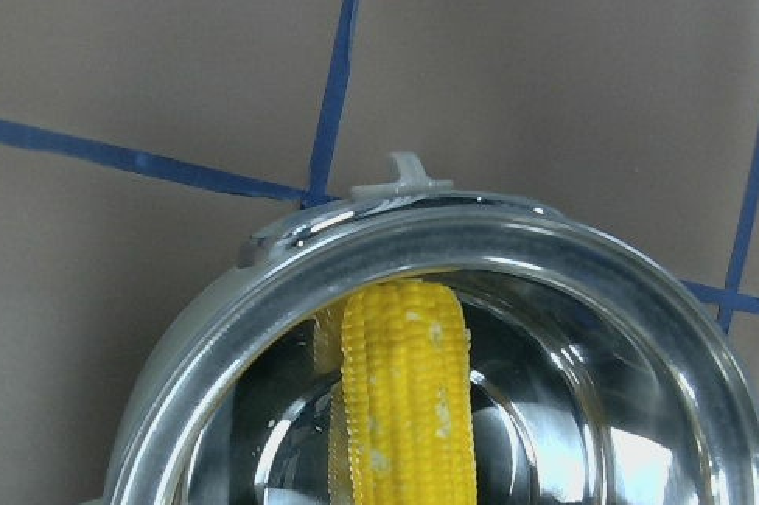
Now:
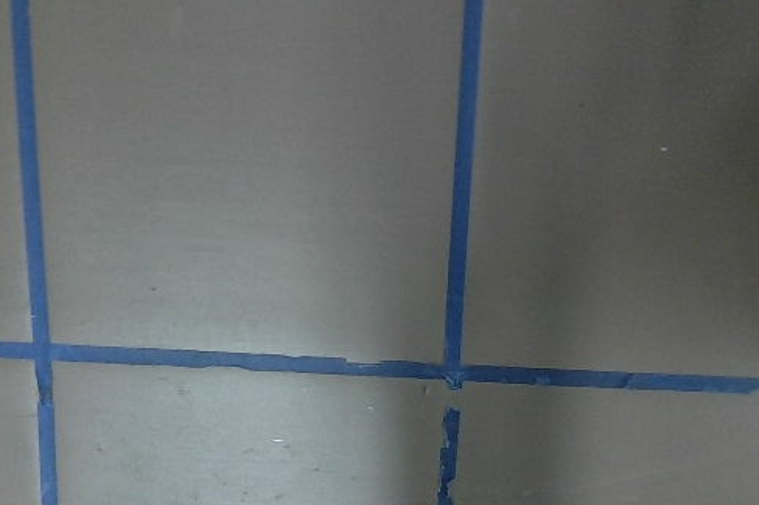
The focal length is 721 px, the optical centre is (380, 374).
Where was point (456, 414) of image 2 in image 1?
out of view
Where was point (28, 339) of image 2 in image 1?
out of view
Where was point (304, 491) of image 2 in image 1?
out of view
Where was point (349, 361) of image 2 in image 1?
out of view
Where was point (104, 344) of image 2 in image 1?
out of view
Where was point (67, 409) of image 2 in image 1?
out of view
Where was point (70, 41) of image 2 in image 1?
out of view
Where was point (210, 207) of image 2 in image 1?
out of view
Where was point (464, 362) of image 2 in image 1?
out of view
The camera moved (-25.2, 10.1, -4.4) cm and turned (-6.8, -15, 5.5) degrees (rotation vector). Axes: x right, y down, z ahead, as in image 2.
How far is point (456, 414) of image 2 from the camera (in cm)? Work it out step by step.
Same point in image 1: out of view, so can't triangulate
Estimated depth ≈ 42.9 cm
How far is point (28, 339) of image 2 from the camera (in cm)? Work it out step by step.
Same point in image 1: out of view, so can't triangulate
Estimated depth ≈ 41.9 cm
